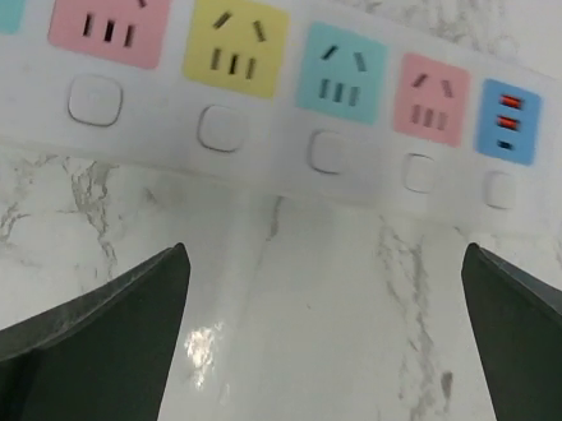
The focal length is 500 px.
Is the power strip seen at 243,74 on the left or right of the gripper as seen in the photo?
Left.
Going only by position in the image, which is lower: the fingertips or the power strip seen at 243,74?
The fingertips.
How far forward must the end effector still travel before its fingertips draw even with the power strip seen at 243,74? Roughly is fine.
3 inches.
